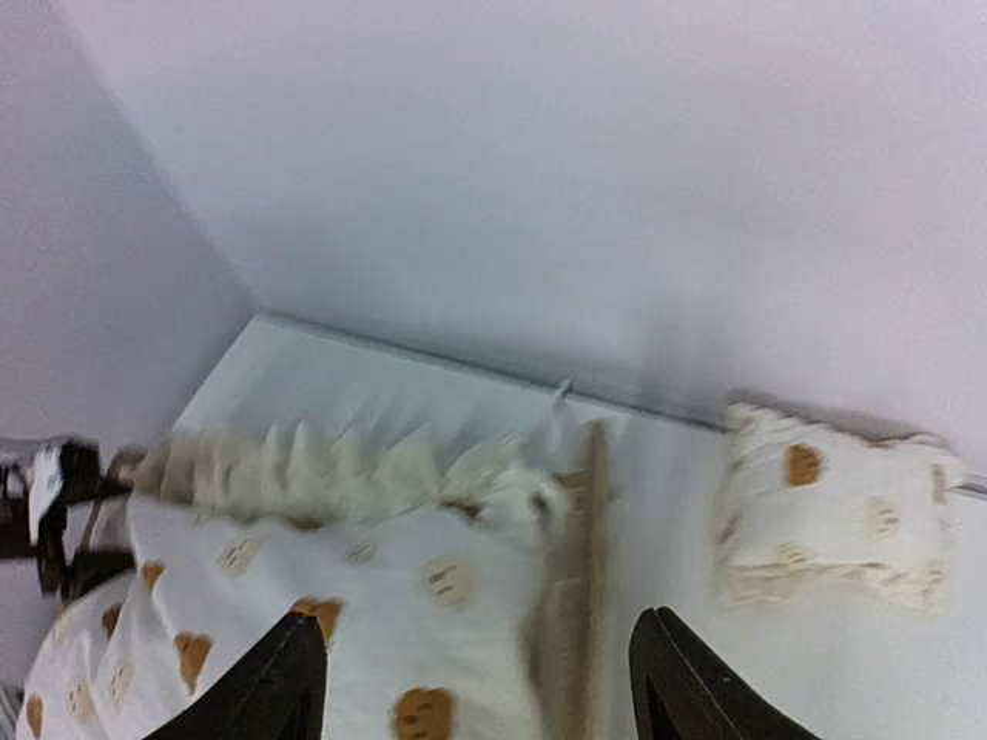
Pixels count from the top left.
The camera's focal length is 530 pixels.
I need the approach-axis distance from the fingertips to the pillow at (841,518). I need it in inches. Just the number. 7.5
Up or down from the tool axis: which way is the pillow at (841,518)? down
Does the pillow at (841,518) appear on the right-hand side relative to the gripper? yes
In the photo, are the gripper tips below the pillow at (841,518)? yes
